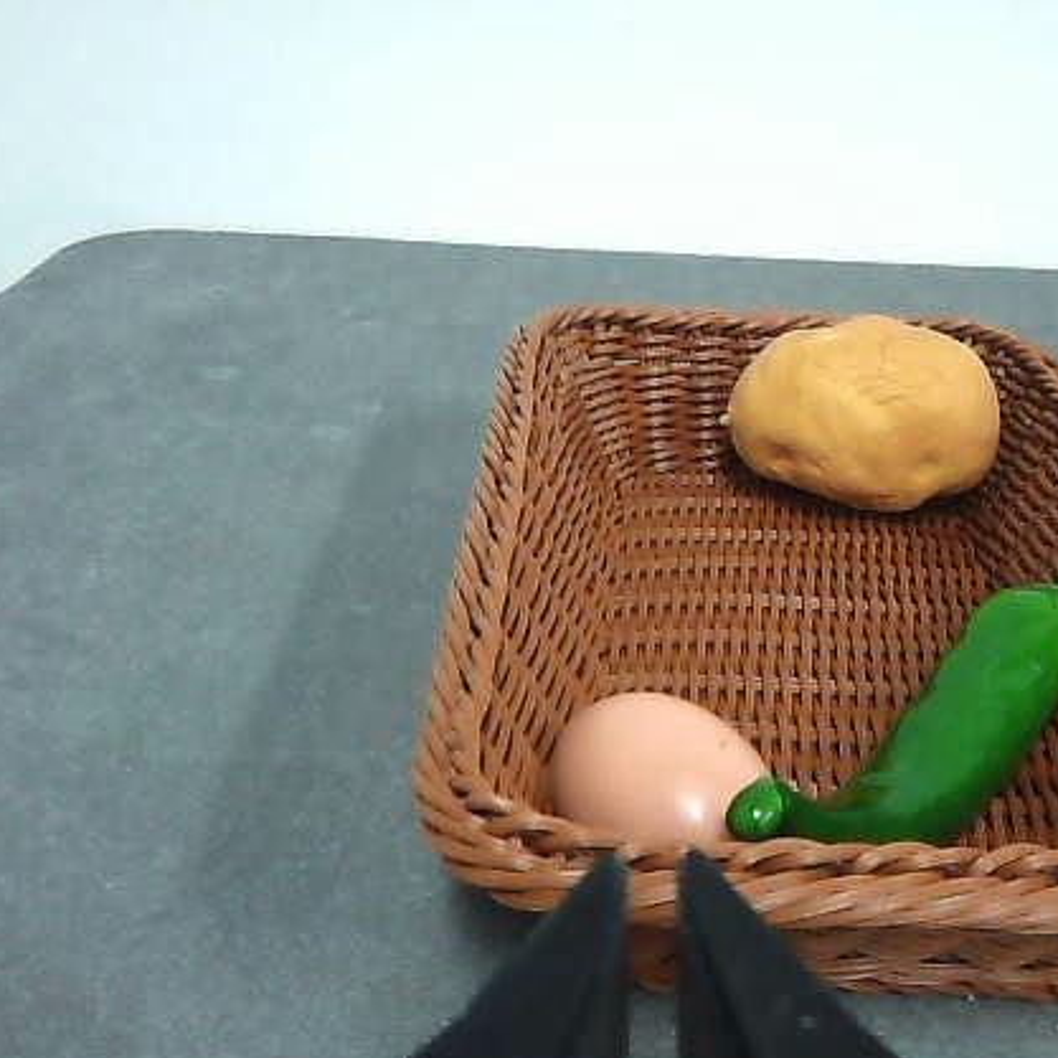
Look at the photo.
**Question:** If I nudge the green pepper at pixel 952,726 closer to the egg at pixel 658,770, which way does it travel in the photo, right or left?
**Answer:** Left

**Question:** If a horizontal line swept down the image from its top edge, which would it touch first, the egg at pixel 658,770 or the orange-yellow fruit at pixel 863,409?
**Answer:** The orange-yellow fruit

**Question:** Imagine looking back at the camera from the far side of the scene. Would the egg at pixel 658,770 be on your right or left compared to the orange-yellow fruit at pixel 863,409?
**Answer:** Right

